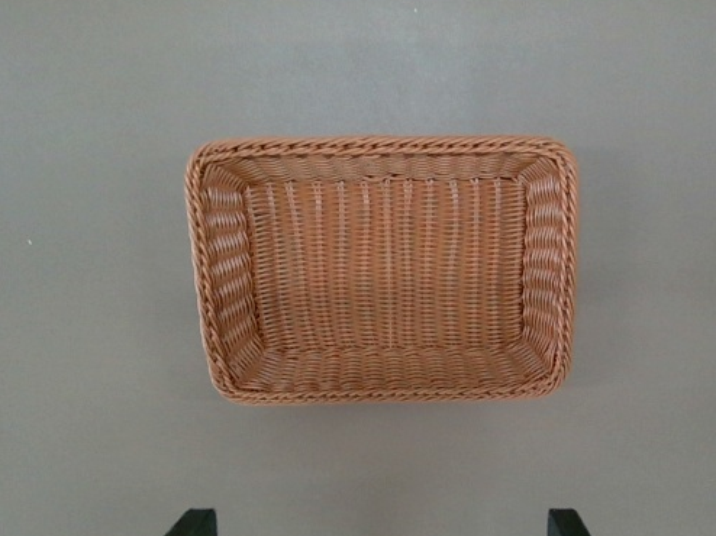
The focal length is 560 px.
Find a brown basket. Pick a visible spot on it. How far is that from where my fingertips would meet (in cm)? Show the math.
Where the fingertips would meet: at (383, 521), depth ≈ 16.4 cm
Brown basket: at (374, 267), depth ≈ 56.6 cm
Forward = object depth − fingertip depth = 56.6 − 16.4 = 40.2 cm
Right of the fingertips ≈ -3.4 cm
Down from the fingertips ≈ -10.4 cm
Distance = √(forward² + right² + down²) = √(40.2² + (-3.4)² + (-10.4)²) = 41.7 cm
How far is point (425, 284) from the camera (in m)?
0.573
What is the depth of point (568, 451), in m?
0.625
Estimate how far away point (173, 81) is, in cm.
51.6
